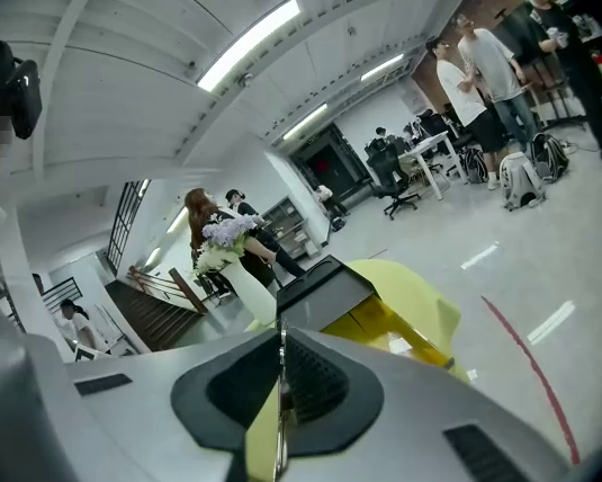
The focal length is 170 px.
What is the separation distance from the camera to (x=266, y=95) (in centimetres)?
258.8

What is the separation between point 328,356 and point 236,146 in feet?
14.452

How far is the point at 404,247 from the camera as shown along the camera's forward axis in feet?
6.133

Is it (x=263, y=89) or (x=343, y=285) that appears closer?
(x=343, y=285)

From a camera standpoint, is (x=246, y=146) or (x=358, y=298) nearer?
(x=358, y=298)

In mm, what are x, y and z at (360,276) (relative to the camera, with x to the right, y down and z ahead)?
(116, 68, 323)

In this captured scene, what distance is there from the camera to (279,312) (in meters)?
0.402

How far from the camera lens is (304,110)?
3651mm

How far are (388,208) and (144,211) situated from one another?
5.409 meters

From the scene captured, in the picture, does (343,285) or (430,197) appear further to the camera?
(430,197)

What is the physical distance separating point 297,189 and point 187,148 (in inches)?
98.76

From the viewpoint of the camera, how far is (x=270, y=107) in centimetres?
304.0

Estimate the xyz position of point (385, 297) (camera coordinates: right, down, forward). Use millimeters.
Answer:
(178, 116, 332)

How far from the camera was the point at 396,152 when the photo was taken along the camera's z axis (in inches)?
91.56

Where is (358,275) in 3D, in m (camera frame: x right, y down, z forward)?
(0.115, 0.067, 0.331)

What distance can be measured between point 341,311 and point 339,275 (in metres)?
0.129

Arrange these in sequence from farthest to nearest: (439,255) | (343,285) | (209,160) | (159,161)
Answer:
(209,160) > (159,161) > (439,255) > (343,285)

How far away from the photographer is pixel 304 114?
367.9cm

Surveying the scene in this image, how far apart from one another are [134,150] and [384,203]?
474.9 cm

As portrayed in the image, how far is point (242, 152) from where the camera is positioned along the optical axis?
357.0 cm

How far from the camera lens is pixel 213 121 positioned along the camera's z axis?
2.108m

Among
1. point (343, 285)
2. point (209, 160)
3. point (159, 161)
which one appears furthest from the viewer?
point (209, 160)

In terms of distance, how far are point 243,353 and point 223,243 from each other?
0.449m
